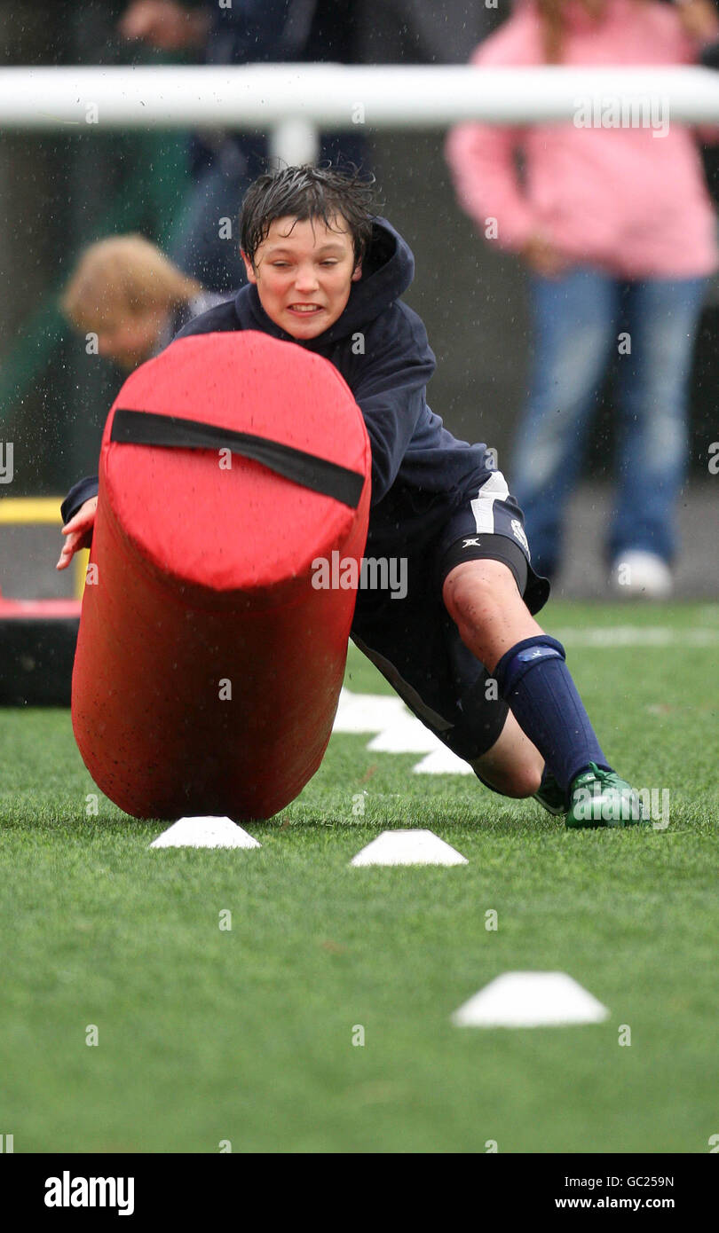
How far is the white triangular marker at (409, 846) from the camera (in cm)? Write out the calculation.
Opposite edges: (351, 860), (467, 860)
True size across the line of sight ≈ 13.5 cm
Apparent size = 467 - 351 = 116 px
Focal length ≈ 3780 px
Depth = focal length × true size / apparent size = 3780 × 13.5 / 116 = 439.9 cm
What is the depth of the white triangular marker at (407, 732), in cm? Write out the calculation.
Opposite edges: (368, 743), (439, 746)
True size across the line of sight ≈ 14.0 cm
Apparent size = √((439 - 368)² + (746 - 743)²) = 71 px
Depth = focal length × true size / apparent size = 3780 × 14.0 / 71 = 745.4 cm
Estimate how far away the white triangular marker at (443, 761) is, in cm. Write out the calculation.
Opposite edges: (413, 768), (471, 768)
True size across the line of sight ≈ 10.5 cm
Apparent size = 471 - 413 = 58 px
Depth = focal length × true size / apparent size = 3780 × 10.5 / 58 = 684.3 cm
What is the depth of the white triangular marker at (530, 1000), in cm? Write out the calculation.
Opposite edges: (453, 1014), (608, 1014)
True size across the line of sight ≈ 12.5 cm
Apparent size = 608 - 453 = 155 px
Depth = focal length × true size / apparent size = 3780 × 12.5 / 155 = 304.8 cm
